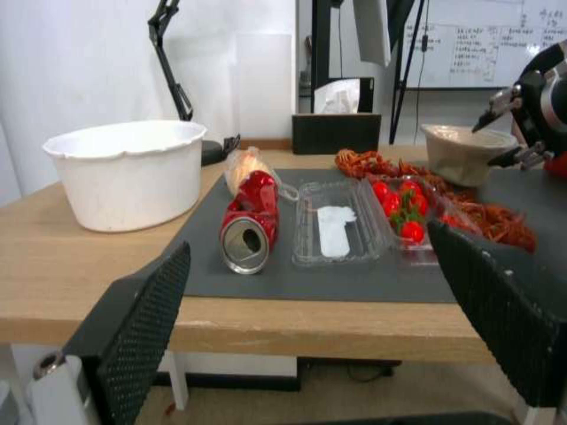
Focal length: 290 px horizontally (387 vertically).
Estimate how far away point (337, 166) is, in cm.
63.9
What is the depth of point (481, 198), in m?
0.495
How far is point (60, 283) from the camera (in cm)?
32.4
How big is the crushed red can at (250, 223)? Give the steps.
True span ≈ 13.4 cm
Edge pixels: (239, 273), (262, 171)
Span in pixels = √((262 − 239)² + (273 − 171)²) = 105 px
